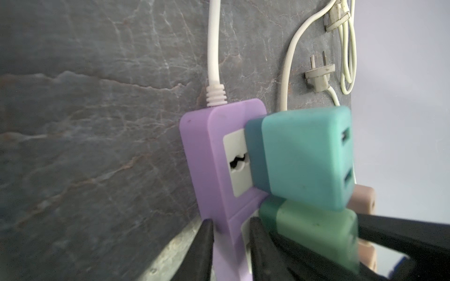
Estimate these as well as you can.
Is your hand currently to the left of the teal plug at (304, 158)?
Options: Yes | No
Yes
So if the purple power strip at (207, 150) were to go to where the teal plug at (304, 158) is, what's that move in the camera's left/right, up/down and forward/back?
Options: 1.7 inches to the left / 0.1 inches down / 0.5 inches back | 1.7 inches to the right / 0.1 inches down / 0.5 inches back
1.7 inches to the right / 0.1 inches down / 0.5 inches back
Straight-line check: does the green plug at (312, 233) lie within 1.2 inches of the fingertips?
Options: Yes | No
No
